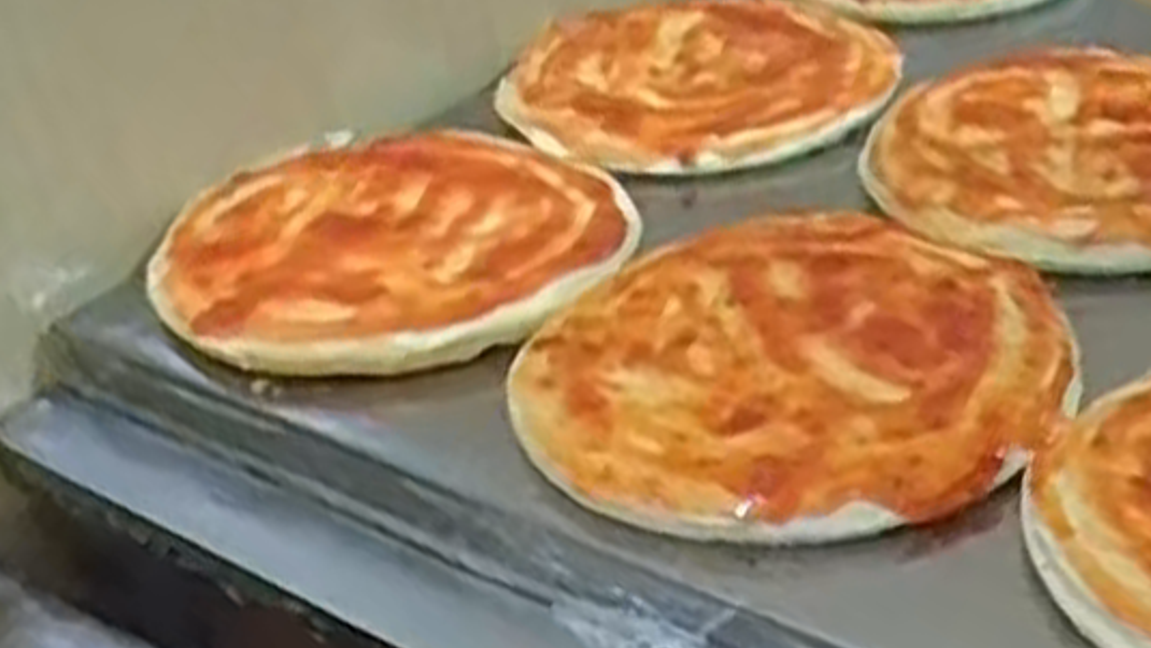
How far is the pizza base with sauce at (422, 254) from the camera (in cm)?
71.7
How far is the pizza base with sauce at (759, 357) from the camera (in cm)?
60.6
